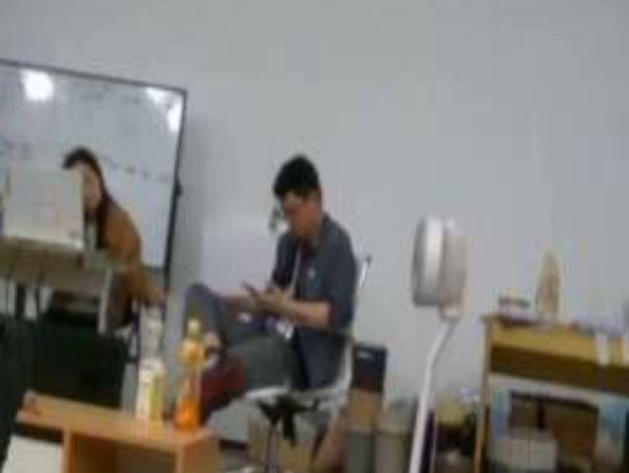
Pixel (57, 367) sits 2.02m from the camera.
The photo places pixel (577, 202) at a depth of 4.58m.
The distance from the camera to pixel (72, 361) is 2.02m.
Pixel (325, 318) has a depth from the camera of 3.15m.
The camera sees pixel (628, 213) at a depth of 4.53m.
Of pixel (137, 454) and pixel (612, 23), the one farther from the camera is pixel (612, 23).
